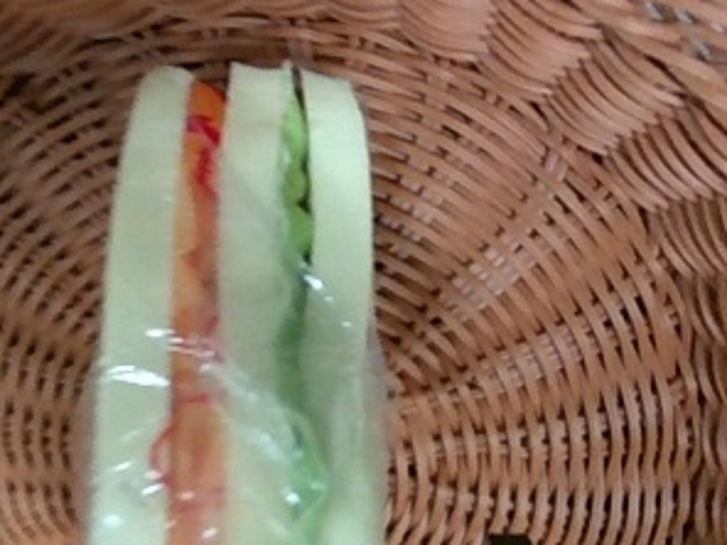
> Work out how far the point at x=590, y=261 is from the camera's viewpoint. Answer in inches.
8.9
> Please compute the straight-line distance between the point at x=300, y=477 and the point at x=440, y=290. Answer in inches.
3.1
> Which has the larger depth value, the point at x=305, y=254 or the point at x=546, y=418?
point at x=546, y=418
> Give me the direct distance from the point at x=305, y=254 to the point at x=590, y=261. Answer in inches.
3.1
> the depth at the point at x=300, y=477 in inches?
6.4
> From the viewpoint of this shot, is the point at x=440, y=290 under 19in away? Return a boolean.
True
> is the point at x=278, y=529 more distant from the lens than the point at x=539, y=89
Return a boolean.
False
